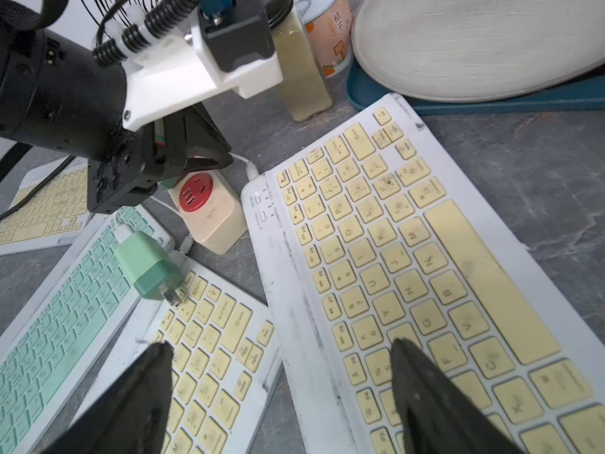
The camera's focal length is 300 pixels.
Q1. Give the horizontal offset in the image from the fingertips to the mint-green charger at (x=148, y=265). [mm]
A1. 101 millimetres to the left

Q2. Robot, how far forward along the approach axis is the mint-green charger at (x=148, y=265) from your fingertips, in mm?
A2. 113 millimetres

Q3. Horizontal and vertical move so the jaws point at the can at (x=335, y=28), in mm?
A3. 46 millimetres to the right / 85 millimetres up

Q4. From the fingertips, how far forward (along the gripper axis) is the mint keyboard at (x=56, y=325), in mm?
A4. 154 millimetres

Q5. In this image, how far are the gripper's fingertips from the beige socket block at (x=206, y=216), in mm?
A5. 172 millimetres

Q6. Give the depth of the can at (x=335, y=28) relative to the camera. [mm]
A6. 268 millimetres

